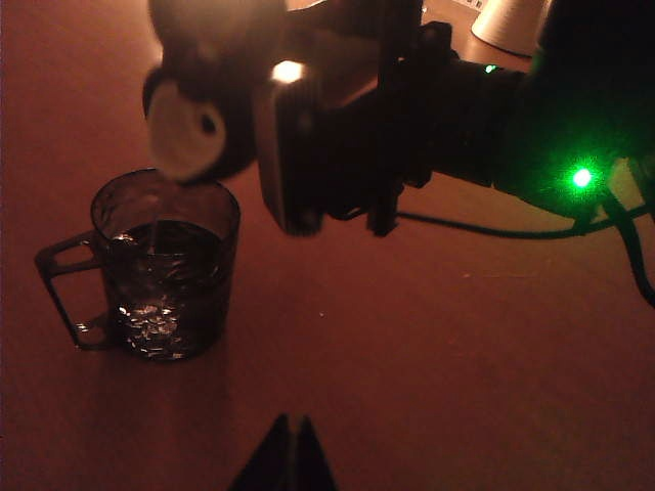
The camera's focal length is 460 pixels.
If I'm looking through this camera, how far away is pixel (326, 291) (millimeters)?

It's roughly 361 millimeters from the lens.

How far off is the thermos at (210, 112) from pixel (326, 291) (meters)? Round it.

The distance is about 0.18 meters.

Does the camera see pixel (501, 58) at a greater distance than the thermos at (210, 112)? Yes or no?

Yes.

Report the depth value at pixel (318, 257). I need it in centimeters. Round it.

That's 39 centimeters.

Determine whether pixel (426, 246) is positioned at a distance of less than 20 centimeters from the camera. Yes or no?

No.

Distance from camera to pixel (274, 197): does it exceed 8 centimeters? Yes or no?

Yes.

